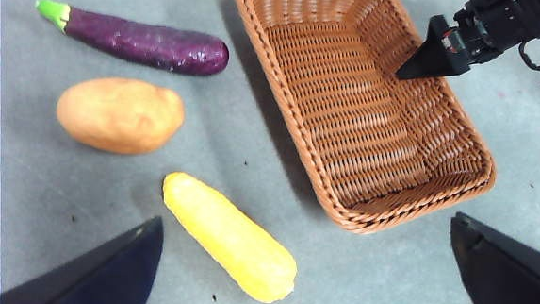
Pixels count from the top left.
Viewed through the wrist-mounted camera, the purple eggplant is displaced vertically from the gripper's boresight by 2.0 centimeters up.
The left-right offset of the purple eggplant with respect to the end effector is 14.6 centimeters to the left.
Measured sideways from the fingers, the position of the potato is 14.2 centimeters to the left.
For the fingertips to be even with the potato, the arm must advance 19.9 centimeters.
